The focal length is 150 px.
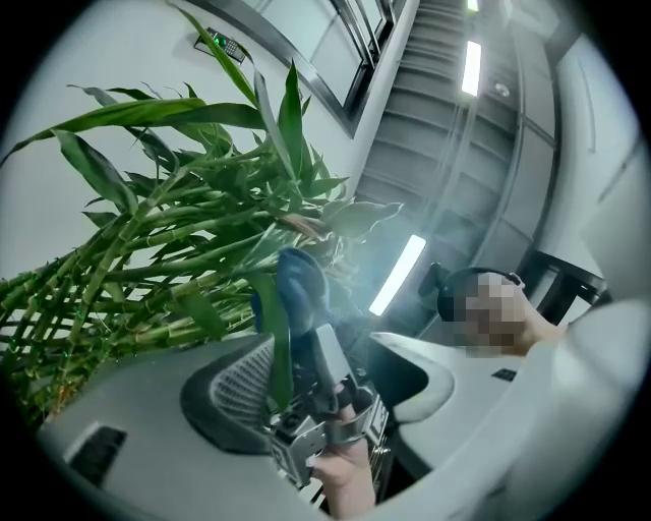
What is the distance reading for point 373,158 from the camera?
212.3 cm

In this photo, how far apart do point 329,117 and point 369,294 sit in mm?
2639

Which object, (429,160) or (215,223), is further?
(429,160)

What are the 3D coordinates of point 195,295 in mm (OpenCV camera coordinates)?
(-180, 49, 174)

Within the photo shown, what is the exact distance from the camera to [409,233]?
2196mm

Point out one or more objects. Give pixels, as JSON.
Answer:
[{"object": "thin leaf", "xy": [277, 341]}]

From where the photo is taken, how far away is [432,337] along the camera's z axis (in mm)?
2139

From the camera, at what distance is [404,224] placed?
219.7 cm

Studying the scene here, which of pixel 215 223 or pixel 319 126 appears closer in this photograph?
pixel 215 223

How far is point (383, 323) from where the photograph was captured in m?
2.757

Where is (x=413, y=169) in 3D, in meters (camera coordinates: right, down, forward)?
(1.318, -1.367, 1.920)

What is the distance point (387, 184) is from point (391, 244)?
957 millimetres

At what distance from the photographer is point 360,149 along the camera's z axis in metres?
1.809

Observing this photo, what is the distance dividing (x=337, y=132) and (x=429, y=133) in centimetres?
164.2

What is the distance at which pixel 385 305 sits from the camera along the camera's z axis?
7.946ft

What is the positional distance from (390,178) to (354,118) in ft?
3.620

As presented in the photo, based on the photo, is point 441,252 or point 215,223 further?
point 441,252

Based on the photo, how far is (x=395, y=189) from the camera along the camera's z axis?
6.972 feet
